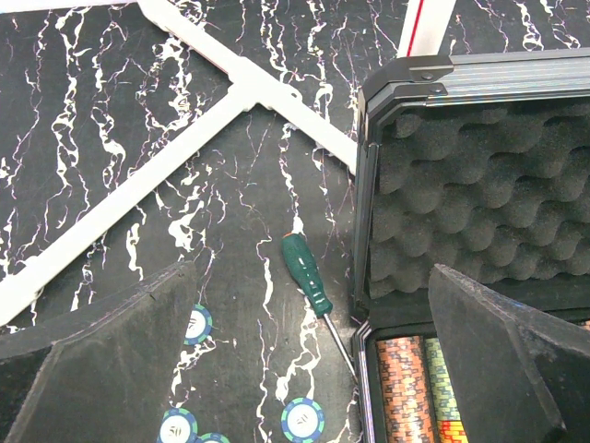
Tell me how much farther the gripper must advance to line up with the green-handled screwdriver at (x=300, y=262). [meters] 0.144
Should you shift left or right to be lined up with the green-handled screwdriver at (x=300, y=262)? left
